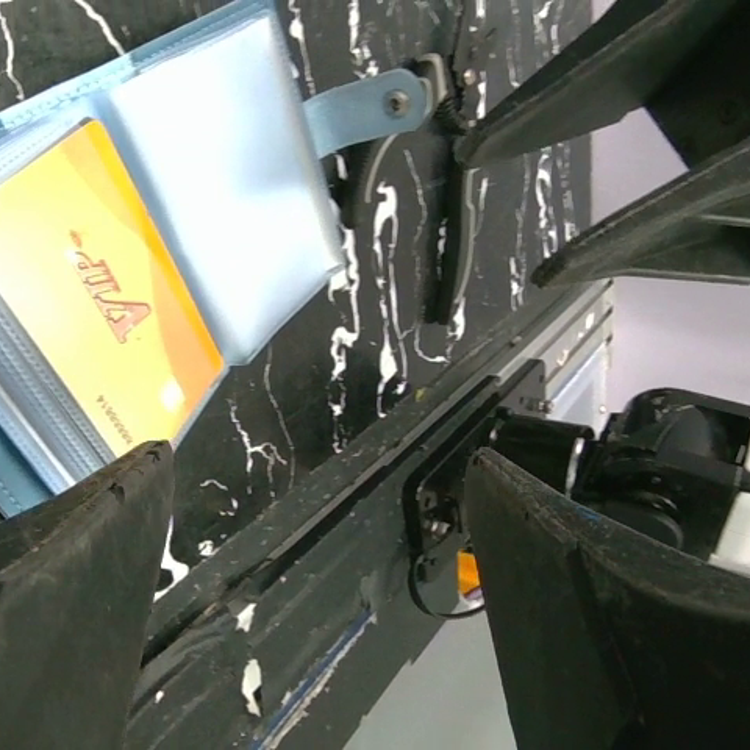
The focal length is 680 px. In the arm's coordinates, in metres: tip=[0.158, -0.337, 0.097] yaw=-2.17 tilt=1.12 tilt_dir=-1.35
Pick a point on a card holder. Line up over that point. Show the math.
Card holder: at (216, 133)
Where the gripper would land: (128, 423)
Error right in the picture ≈ 0.037 m
Error up in the picture ≈ 0.082 m
Picture right, in the arm's axes = (cos(yaw), sin(yaw)) = (cos(-2.17), sin(-2.17)) = (-0.564, -0.826)
Picture up, in the arm's axes = (-sin(yaw), cos(yaw)) = (0.826, -0.564)
Move = error right × picture right + error up × picture up = 0.037 × (-0.564, -0.826) + 0.082 × (0.826, -0.564) = (0.047, -0.077) m
Goal = tip + move = (0.158, -0.337) + (0.047, -0.077) = (0.205, -0.414) m
Length of the move = √(0.047² + (-0.077)²) = 0.090 m
Lined up already (within 0.02 m)? 0.090 ≥ 0.02, so no
